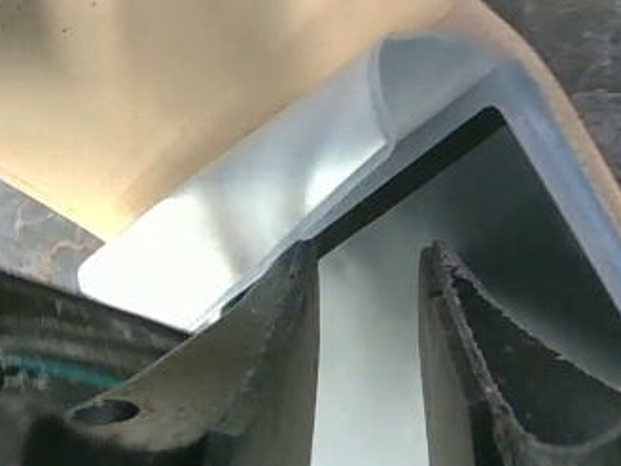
(1) Less than 9 cm between the lens and the spot at (481, 220)?
Solution: no
(2) Less than 20 cm between the lens and the spot at (525, 245)?
Solution: yes
(3) Less than 30 cm between the lens and the spot at (294, 169)?
Solution: yes
(4) Less than 31 cm between the lens and the spot at (106, 171)?
Solution: yes
(5) Less than 22 cm between the lens and the spot at (12, 120)?
Solution: yes
(6) Less than 8.6 cm between the lens and the spot at (292, 239)?
Solution: no
(7) How far back from the lens is the spot at (194, 107)? Tell me briefly.
Solution: It's roughly 15.8 cm from the lens.
